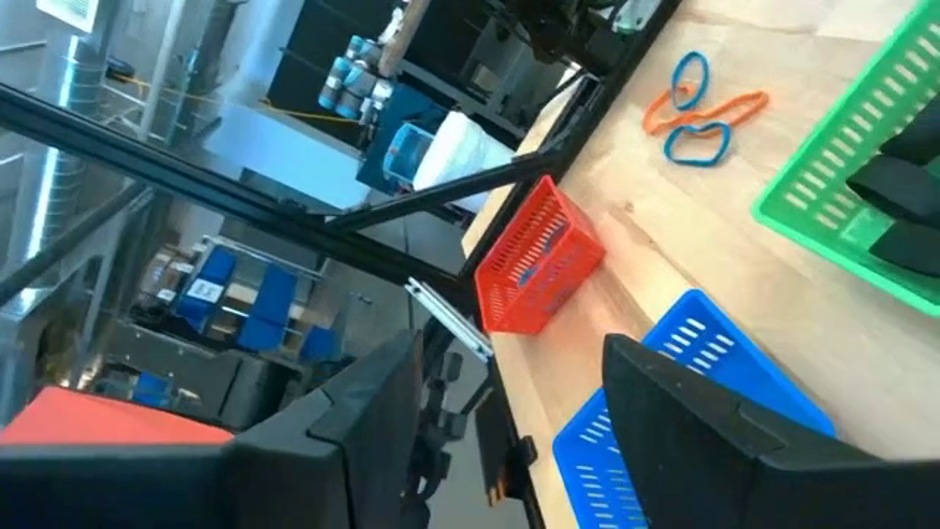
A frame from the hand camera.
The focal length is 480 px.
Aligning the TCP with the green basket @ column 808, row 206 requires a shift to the right.
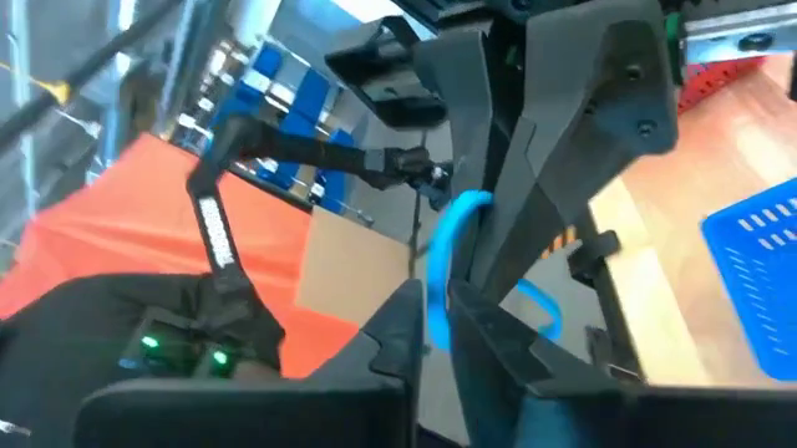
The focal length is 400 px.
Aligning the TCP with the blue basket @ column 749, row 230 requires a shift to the right.
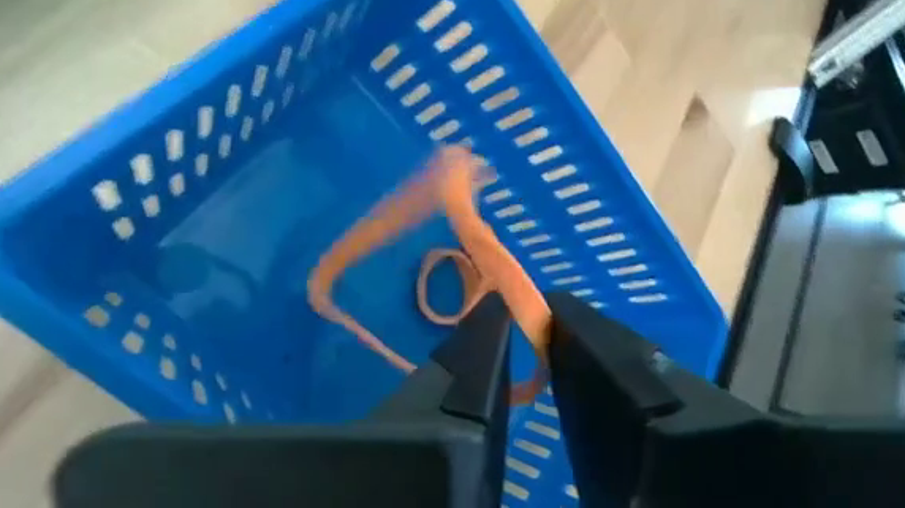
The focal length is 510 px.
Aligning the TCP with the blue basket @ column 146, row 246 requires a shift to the left.
